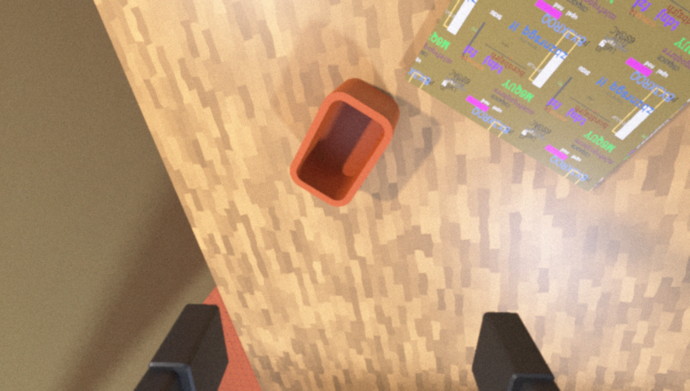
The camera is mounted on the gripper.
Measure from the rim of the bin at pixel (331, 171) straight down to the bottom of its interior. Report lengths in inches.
2 inches
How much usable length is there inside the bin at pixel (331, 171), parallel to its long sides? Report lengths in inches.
3 inches
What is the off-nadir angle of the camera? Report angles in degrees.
31°
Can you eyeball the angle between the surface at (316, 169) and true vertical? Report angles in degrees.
0°
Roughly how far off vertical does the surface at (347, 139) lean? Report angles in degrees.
90°
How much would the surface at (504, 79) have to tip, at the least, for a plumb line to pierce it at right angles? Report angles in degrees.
0°
